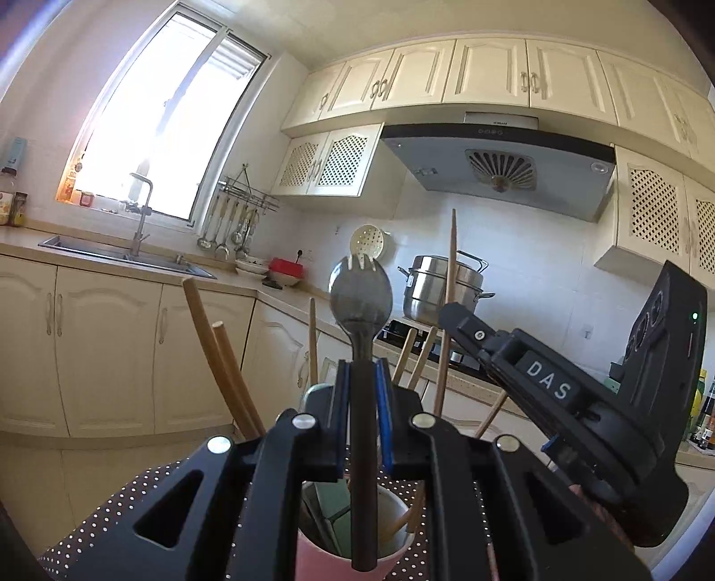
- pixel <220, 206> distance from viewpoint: 141 centimeters.
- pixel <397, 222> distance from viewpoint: 148 centimeters.
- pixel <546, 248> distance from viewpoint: 102 centimeters.
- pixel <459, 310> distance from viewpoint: 16 centimeters.
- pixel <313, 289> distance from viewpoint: 175 centimeters.
